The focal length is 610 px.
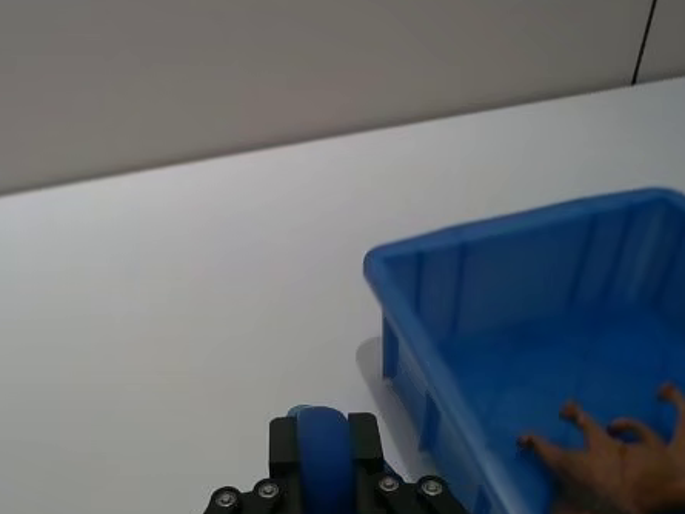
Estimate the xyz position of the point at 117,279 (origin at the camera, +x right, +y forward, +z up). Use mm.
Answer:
(-143, 376, -14)

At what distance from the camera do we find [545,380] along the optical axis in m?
0.314

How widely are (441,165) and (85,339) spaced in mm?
297

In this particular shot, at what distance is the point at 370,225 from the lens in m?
0.427

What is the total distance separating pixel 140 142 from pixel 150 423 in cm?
24.8

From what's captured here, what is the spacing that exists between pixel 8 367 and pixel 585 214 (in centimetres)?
31.5

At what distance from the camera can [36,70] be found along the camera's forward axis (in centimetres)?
40.0

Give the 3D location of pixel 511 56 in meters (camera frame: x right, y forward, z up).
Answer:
(0.147, 0.534, 0.175)

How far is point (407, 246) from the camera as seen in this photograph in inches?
11.84

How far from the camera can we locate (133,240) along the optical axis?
0.409m

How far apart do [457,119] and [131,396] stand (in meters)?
0.378

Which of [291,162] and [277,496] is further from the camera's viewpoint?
[291,162]

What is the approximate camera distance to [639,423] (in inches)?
11.22

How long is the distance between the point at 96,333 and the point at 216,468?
11.3 cm

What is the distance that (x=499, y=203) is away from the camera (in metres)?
0.448

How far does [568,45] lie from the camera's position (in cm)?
54.8

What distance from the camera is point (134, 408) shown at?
301 mm

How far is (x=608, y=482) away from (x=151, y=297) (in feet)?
0.841

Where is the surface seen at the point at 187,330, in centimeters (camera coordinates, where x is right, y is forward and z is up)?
(-9.0, 34.5, -4.2)

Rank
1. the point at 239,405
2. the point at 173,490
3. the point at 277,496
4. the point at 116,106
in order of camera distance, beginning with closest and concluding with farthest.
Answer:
the point at 277,496
the point at 173,490
the point at 239,405
the point at 116,106

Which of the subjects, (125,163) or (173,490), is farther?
(125,163)

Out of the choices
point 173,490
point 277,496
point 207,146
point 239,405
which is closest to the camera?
point 277,496

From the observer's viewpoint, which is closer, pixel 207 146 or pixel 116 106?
pixel 116 106
